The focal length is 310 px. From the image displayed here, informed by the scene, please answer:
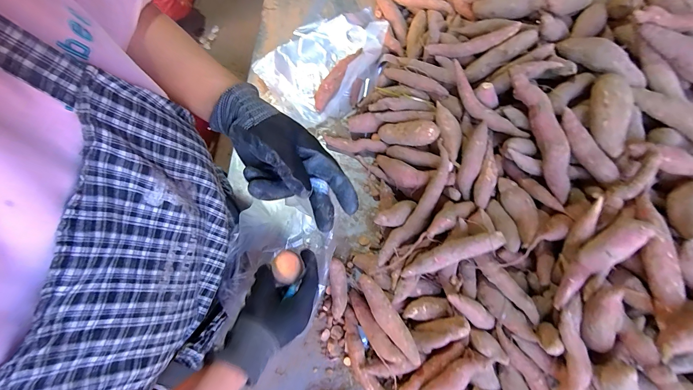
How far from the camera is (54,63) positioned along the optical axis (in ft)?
0.644

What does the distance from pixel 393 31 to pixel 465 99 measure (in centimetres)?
27.5

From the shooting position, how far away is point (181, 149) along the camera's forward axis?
293 mm

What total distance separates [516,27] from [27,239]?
0.663m

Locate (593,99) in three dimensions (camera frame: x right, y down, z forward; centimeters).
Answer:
(35.8, -13.8, 44.7)

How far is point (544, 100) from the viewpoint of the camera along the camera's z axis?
1.470ft

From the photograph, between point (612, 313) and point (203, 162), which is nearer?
point (203, 162)

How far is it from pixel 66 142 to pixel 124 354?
6.48 inches

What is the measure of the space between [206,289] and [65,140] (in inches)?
8.32

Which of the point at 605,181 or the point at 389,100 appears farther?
the point at 389,100

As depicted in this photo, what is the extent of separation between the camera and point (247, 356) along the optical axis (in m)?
0.329

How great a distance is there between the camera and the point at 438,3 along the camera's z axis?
0.666m

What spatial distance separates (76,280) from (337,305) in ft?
1.138

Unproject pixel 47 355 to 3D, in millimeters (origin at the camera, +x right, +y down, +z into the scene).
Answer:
(-193, 104, 200)

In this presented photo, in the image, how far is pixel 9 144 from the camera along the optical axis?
177 mm

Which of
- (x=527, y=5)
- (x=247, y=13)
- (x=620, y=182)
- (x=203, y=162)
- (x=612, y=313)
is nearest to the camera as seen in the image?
(x=203, y=162)

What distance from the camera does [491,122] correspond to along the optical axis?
1.612 feet

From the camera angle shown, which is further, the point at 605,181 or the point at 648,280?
the point at 605,181

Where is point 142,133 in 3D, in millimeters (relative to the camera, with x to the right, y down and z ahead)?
(-171, -51, 258)

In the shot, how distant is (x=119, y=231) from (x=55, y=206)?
0.046m

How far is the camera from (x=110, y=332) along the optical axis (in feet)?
0.765

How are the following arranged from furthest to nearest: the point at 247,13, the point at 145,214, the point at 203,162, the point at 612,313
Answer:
the point at 247,13, the point at 612,313, the point at 203,162, the point at 145,214

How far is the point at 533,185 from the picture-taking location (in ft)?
1.516
